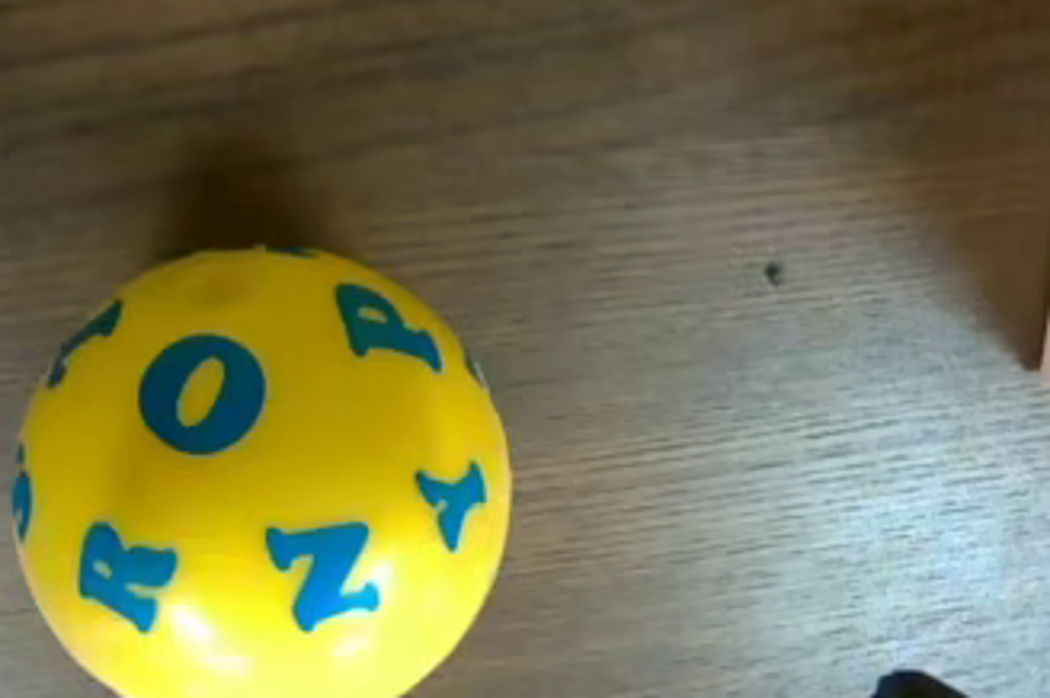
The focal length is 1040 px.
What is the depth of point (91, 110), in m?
0.16
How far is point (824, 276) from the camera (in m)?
0.18
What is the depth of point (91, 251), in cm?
16.4
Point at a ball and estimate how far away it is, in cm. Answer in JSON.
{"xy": [267, 469], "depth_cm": 11.6}
